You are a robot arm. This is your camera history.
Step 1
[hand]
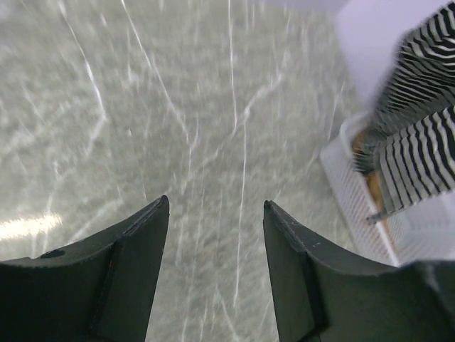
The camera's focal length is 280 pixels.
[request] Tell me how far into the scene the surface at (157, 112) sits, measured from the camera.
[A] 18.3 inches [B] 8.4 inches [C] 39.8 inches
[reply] [A] 18.3 inches
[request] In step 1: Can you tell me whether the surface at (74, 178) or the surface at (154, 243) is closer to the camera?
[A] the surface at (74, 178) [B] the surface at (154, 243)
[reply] [B] the surface at (154, 243)
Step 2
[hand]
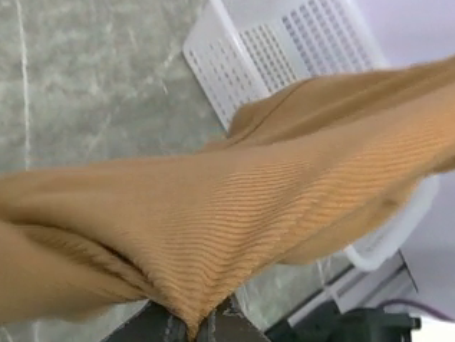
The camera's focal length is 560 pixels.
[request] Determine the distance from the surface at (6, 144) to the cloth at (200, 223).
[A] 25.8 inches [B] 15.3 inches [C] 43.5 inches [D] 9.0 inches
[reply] [B] 15.3 inches
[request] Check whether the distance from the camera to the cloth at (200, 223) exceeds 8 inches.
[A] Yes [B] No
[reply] [B] No
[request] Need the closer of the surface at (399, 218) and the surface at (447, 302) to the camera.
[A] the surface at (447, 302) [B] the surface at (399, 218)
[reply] [B] the surface at (399, 218)
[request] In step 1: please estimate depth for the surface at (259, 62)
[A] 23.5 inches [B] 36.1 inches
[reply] [A] 23.5 inches
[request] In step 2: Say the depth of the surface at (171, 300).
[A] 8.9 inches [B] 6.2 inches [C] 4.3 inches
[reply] [C] 4.3 inches
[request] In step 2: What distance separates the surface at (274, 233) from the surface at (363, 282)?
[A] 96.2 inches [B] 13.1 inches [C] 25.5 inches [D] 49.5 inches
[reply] [C] 25.5 inches
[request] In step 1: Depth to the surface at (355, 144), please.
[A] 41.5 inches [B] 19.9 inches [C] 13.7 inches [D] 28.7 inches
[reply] [B] 19.9 inches
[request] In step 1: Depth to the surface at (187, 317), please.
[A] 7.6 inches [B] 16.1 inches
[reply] [B] 16.1 inches
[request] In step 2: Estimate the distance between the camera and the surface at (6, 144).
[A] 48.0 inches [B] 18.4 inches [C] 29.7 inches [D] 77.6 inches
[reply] [B] 18.4 inches
